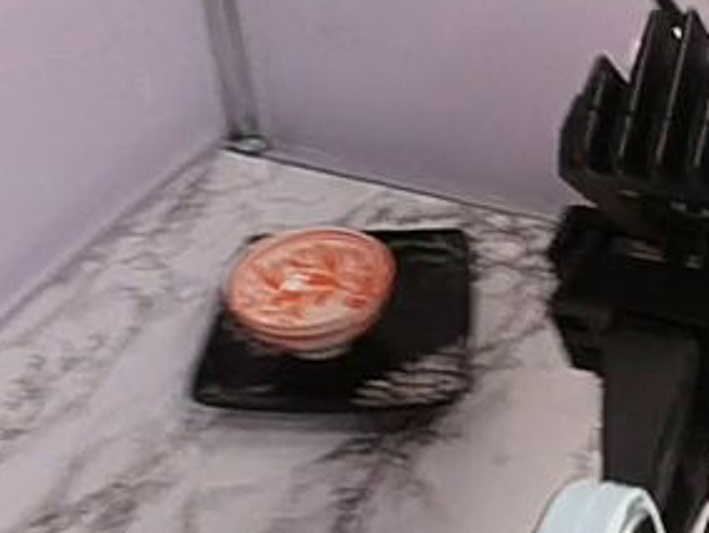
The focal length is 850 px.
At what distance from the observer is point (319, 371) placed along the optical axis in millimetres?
593

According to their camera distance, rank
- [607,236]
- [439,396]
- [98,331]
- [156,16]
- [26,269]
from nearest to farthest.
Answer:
[607,236]
[439,396]
[98,331]
[26,269]
[156,16]

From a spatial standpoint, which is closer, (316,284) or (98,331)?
(316,284)

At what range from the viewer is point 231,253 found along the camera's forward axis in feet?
2.427

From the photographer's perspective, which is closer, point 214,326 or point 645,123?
point 645,123

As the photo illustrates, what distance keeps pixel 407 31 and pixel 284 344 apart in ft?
1.194

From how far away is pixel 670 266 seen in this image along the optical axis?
174mm

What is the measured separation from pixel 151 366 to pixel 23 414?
10.8 cm

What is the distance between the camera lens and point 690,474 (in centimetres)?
17.2

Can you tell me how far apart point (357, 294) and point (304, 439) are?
0.350ft

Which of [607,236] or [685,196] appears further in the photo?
[607,236]

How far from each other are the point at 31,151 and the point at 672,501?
0.687m

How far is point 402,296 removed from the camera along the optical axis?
646mm

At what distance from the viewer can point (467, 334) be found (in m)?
0.589

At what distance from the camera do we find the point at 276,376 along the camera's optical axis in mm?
594

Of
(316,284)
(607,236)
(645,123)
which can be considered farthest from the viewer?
(316,284)

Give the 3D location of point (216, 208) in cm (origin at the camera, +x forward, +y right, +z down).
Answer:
(80.2, -13.2, -5.4)

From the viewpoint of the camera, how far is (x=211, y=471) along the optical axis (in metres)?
0.547

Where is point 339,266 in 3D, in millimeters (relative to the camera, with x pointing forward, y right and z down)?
(620, -11, 0)

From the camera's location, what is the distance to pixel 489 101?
30.49 inches

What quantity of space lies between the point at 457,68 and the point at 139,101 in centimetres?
31.9

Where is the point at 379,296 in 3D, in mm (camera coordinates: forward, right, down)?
(576, 17, 20)

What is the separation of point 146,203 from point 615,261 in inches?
27.48
